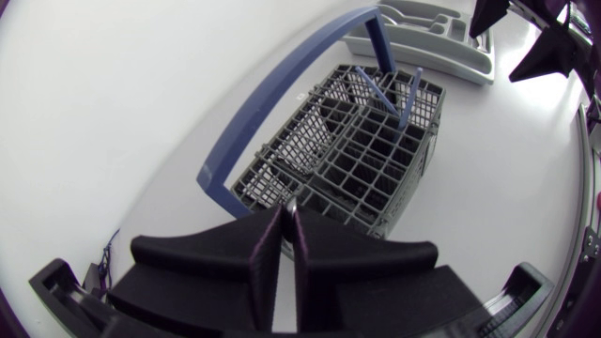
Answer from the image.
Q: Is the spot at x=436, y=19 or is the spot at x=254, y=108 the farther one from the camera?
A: the spot at x=436, y=19
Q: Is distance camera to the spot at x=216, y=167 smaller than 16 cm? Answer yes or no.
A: yes
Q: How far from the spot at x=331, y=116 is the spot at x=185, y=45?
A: 49.3 cm
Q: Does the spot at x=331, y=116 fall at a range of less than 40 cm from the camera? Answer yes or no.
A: yes
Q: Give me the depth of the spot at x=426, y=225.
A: 21.7 cm
